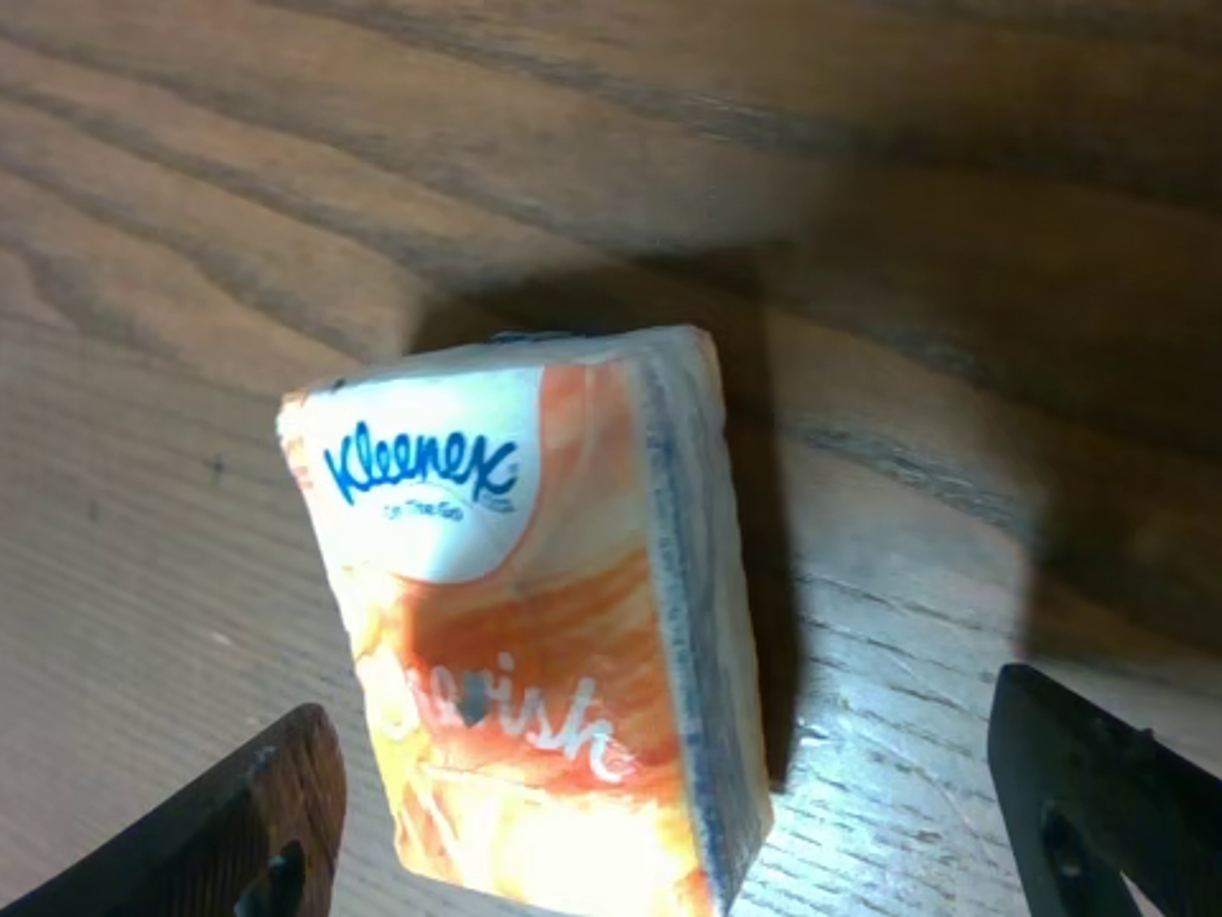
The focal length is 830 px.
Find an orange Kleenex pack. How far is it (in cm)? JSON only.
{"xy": [512, 469], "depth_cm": 9.1}
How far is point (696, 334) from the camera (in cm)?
10.3
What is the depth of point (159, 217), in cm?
14.0
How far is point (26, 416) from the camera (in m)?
0.165
